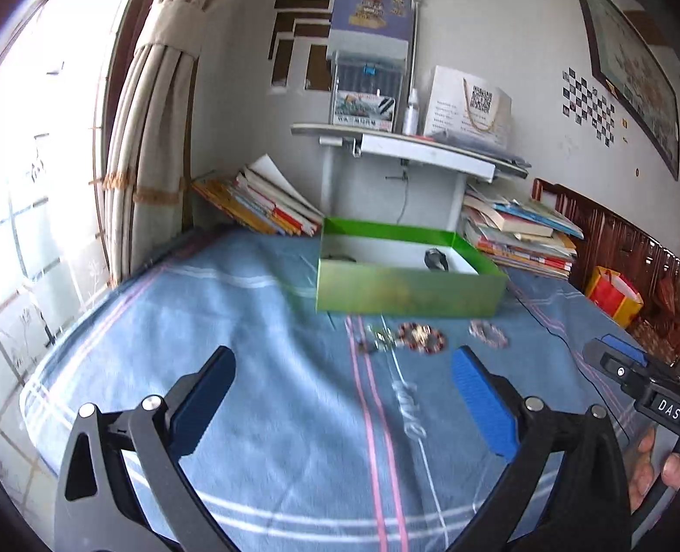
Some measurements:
<question>Camera-to-blue bedspread seen at (264, 387) range (cm)?</question>
<answer>22.6 cm</answer>
<question>distance camera the spot at pixel (219, 439)
In cm, please.</question>
<answer>16.8 cm</answer>
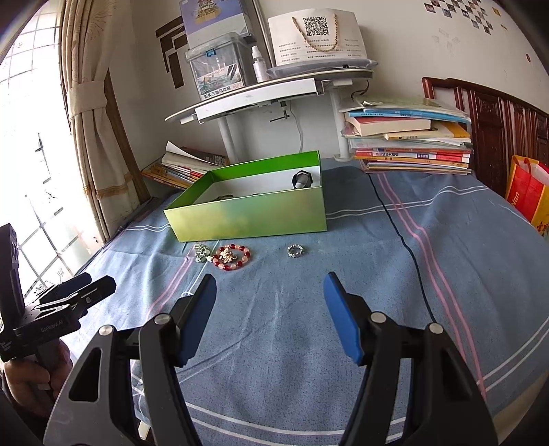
<question>Camera-to-spot at pixel (193, 330) range (cm)?</question>
<answer>7.8 cm</answer>
<question>distance camera the black watch seen at (302, 179)
In cm, please.</question>
<answer>45.3 cm</answer>
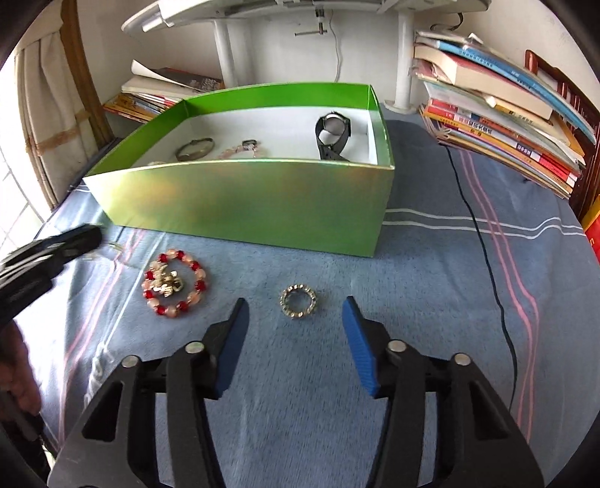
<question>Camera-to-spot at pixel (326, 235) range (cm)?</question>
<answer>14.5 cm</answer>
<question>distance camera the spot at pixel (395, 150)
In cm, please.</question>
<answer>24.0 cm</answer>
